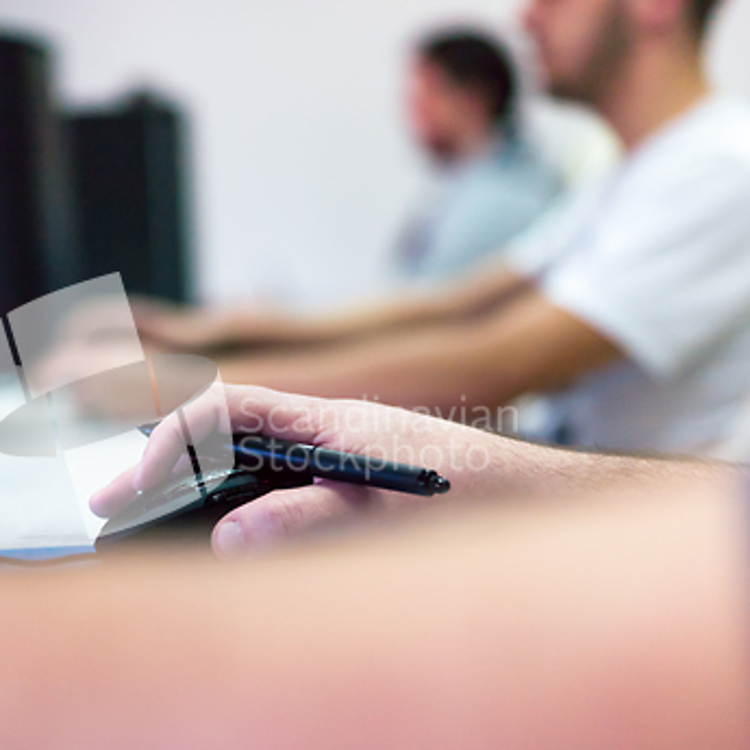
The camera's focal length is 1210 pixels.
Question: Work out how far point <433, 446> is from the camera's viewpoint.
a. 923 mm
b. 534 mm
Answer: b. 534 mm

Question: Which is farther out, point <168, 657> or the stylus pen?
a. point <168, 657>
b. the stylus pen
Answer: b. the stylus pen

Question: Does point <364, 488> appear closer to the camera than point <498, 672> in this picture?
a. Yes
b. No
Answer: b. No

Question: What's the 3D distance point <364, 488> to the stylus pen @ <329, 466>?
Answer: 19 mm.

